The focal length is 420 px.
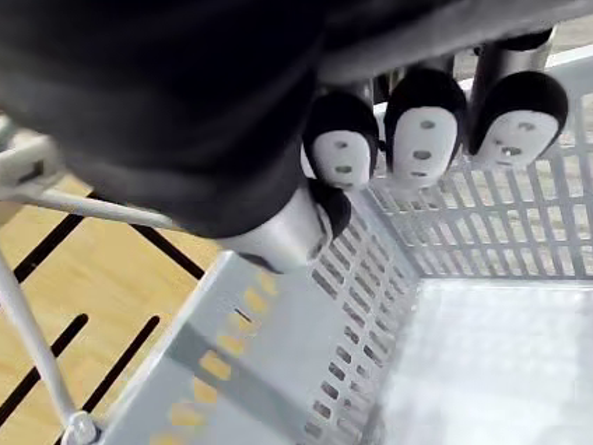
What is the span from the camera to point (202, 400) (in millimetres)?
251

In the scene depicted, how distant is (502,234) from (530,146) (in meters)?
0.241

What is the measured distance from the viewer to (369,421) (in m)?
0.328

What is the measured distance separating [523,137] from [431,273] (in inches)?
11.27

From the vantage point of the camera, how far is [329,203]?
4.40 inches

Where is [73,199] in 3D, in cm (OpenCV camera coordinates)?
(-12.4, -1.4, 25.1)

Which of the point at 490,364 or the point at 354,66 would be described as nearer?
the point at 354,66

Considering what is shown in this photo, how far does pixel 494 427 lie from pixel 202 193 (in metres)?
0.293

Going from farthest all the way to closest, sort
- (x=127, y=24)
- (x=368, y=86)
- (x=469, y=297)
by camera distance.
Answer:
(x=469, y=297) > (x=368, y=86) > (x=127, y=24)

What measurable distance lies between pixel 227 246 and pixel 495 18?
0.220ft

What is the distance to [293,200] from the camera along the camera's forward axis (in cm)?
8.8

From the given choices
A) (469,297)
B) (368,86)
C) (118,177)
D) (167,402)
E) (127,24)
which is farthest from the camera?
(469,297)

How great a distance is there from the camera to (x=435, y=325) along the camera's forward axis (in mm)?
342

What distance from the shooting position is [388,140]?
104mm

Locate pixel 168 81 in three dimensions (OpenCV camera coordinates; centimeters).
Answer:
(-1.5, -1.7, 5.1)

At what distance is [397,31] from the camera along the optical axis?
6.0cm

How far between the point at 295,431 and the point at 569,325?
7.97 inches

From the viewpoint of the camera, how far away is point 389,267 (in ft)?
1.163

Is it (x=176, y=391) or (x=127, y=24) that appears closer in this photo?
(x=127, y=24)

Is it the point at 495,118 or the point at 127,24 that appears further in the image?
the point at 495,118

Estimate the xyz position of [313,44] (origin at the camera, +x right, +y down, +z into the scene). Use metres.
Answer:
(0.003, -0.026, 0.060)

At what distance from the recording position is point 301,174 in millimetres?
88

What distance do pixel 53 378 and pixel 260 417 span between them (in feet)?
0.392
